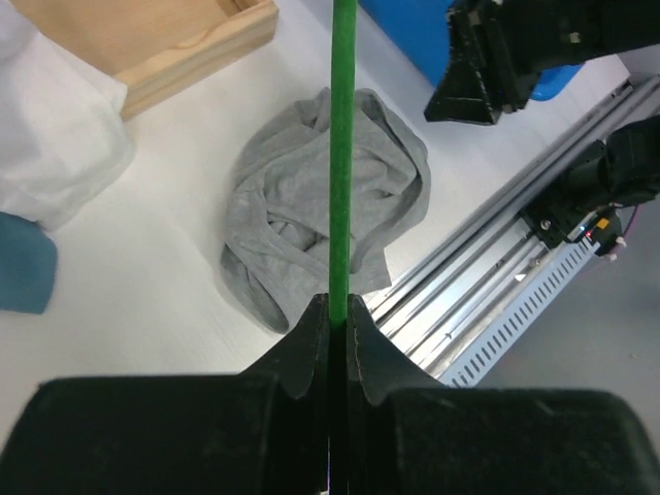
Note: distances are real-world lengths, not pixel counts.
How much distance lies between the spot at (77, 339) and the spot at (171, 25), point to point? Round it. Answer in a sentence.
The distance is about 0.34 meters.

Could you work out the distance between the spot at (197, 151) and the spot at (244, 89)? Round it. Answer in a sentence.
I get 0.09 meters.

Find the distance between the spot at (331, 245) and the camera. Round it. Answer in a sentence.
It's 0.12 meters away.

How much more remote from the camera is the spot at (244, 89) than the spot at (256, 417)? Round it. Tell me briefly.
Approximately 0.42 meters.

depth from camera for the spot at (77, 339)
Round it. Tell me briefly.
Around 0.37 meters.

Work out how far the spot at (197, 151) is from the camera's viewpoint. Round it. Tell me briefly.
Roughly 0.43 meters.

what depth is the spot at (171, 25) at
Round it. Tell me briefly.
Around 0.44 meters.

